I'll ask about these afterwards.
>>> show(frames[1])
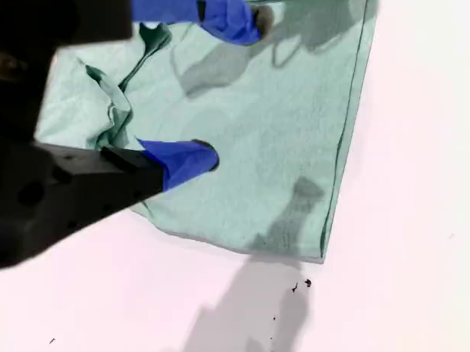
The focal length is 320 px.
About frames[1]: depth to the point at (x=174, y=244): 21.3 centimeters
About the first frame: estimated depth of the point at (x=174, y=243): 21.3 centimeters
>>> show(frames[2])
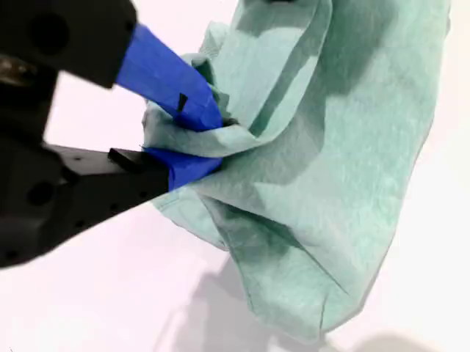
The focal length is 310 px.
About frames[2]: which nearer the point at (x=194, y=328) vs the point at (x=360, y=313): the point at (x=360, y=313)
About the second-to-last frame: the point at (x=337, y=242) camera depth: 15.6 centimeters
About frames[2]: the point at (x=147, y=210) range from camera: 23.6 centimeters
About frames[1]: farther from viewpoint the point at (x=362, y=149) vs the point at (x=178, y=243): the point at (x=178, y=243)
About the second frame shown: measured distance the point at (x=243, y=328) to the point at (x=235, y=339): 0.9 centimeters
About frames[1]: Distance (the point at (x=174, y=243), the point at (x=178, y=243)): 0.4 centimeters
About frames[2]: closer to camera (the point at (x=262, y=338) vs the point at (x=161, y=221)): the point at (x=262, y=338)
